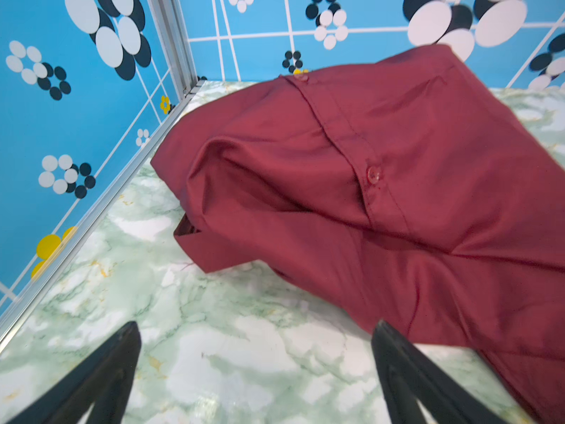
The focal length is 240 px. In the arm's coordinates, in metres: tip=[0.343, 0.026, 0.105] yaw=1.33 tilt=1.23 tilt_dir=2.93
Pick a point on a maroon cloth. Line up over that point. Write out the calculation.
Maroon cloth: pixel (370, 177)
Going straight down, the gripper lands at: (261, 379)
Gap right in the picture ≈ 0.082 m
Gap up in the picture ≈ 0.093 m
Picture right, in the arm's axes = (cos(yaw), sin(yaw)) = (cos(1.33), sin(1.33)) = (0.238, 0.971)
Picture up, in the arm's axes = (-sin(yaw), cos(yaw)) = (-0.971, 0.238)
Move = gap right × picture right + gap up × picture up = 0.082 × (0.238, 0.971) + 0.093 × (-0.971, 0.238) = (-0.071, 0.102) m
New position = tip + move = (0.343, 0.026) + (-0.071, 0.102) = (0.272, 0.128) m
Length of the move = √((-0.071)² + 0.102²) = 0.124 m
Lined up already (within 0.02 m)? 0.124 ≥ 0.02, so no
